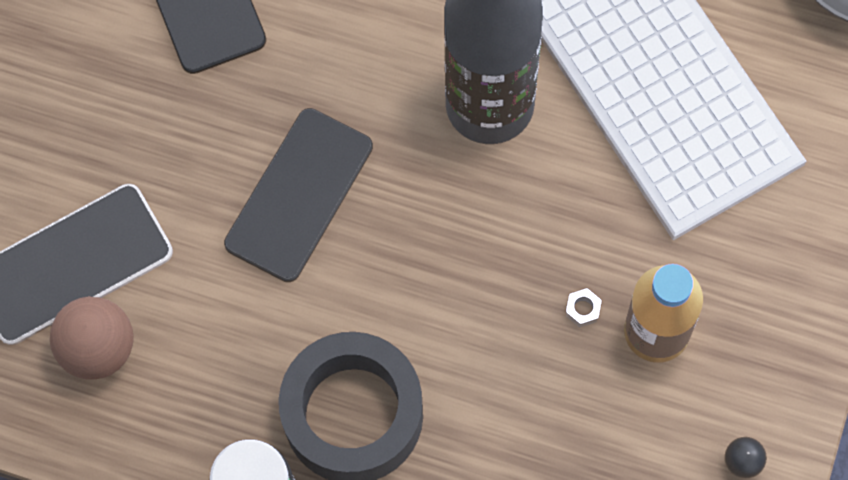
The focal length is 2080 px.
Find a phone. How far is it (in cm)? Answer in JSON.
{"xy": [298, 195], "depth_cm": 173.7}
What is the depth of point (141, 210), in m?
1.735
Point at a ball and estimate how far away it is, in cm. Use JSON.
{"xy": [91, 338], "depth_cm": 164.2}
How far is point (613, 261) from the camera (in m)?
1.723
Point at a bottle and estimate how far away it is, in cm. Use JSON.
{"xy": [663, 313], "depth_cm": 159.5}
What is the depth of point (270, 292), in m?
1.720
